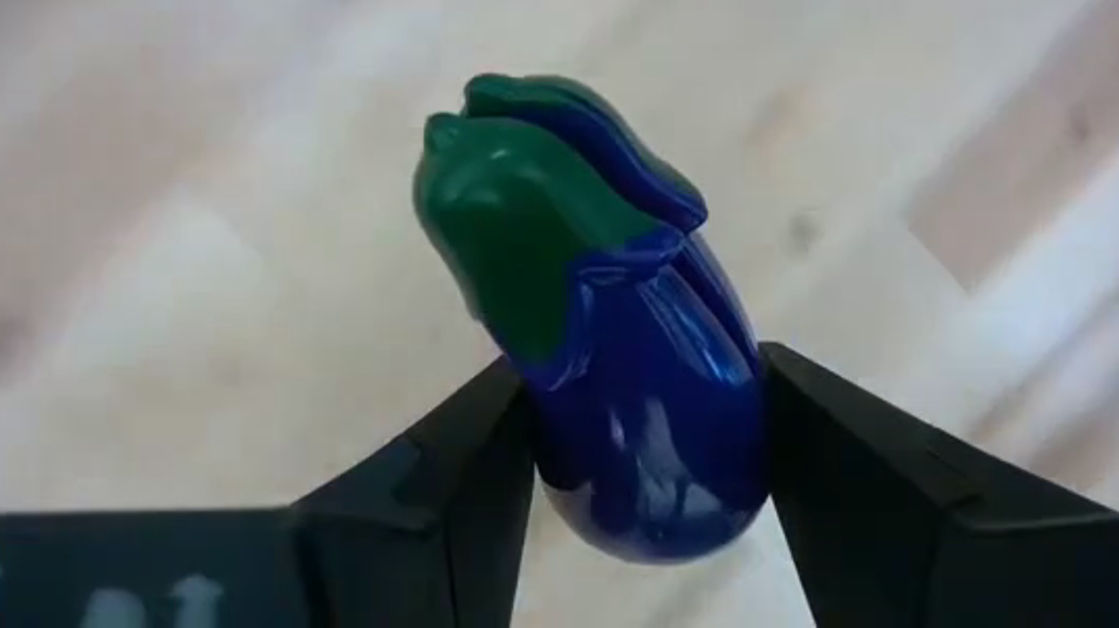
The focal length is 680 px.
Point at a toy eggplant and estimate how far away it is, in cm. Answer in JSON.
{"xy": [562, 213], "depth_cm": 6.4}
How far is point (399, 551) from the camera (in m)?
0.050
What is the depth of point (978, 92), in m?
0.194
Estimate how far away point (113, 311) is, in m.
0.162
